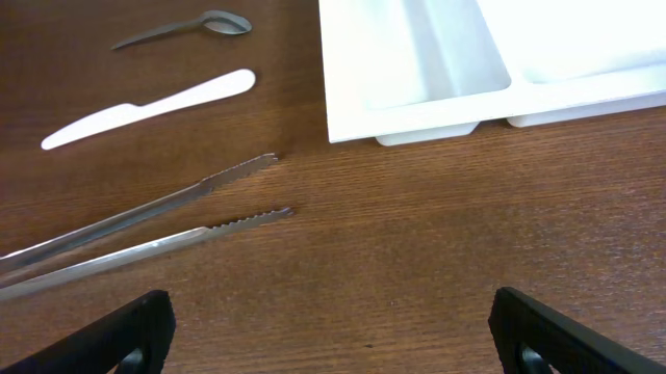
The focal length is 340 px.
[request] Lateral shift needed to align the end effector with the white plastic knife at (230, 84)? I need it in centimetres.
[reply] left 7.9
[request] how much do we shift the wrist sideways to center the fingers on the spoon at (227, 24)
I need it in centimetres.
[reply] left 9.2
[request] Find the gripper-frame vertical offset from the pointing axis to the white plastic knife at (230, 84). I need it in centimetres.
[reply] up 3.0
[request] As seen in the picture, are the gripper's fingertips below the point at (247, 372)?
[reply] No
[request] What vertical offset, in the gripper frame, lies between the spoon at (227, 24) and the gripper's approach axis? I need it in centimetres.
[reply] up 7.2
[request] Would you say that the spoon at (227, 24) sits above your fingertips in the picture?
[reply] Yes
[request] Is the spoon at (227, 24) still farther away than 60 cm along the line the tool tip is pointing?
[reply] No
